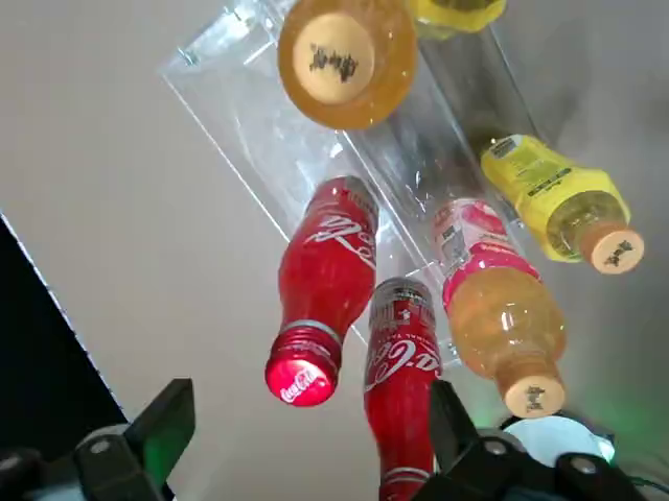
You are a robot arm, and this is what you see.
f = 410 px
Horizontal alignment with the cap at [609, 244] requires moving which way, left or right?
right

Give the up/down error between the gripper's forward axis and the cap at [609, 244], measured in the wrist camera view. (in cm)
up 4.7

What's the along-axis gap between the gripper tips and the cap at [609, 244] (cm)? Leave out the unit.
8.9

